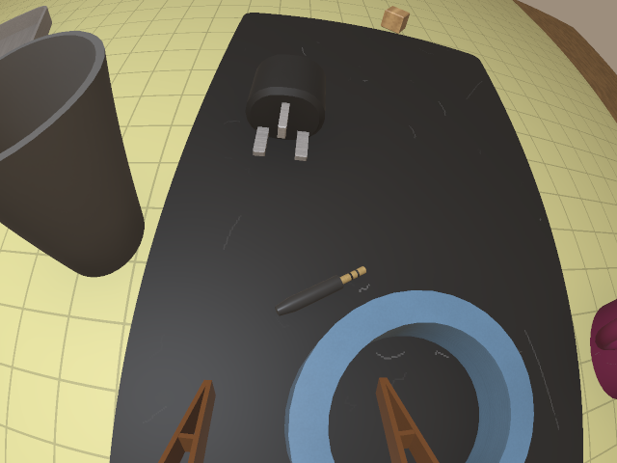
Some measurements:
Operator: Give the along-axis distance from the fingertip plane to the cube. Give it in inches. Leave out the unit.
Robot: 9.8
Operator: Along the line the hand is pointing, how far ahead of the fingertips does the roll of tape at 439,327 lie (inches)? Leave out the unit.
Robot: 0.8
Operator: Forward gap along the gripper's pointing direction between gripper tips and the plug at 316,292 (inches)? Leave out the unit.
Robot: 1.6
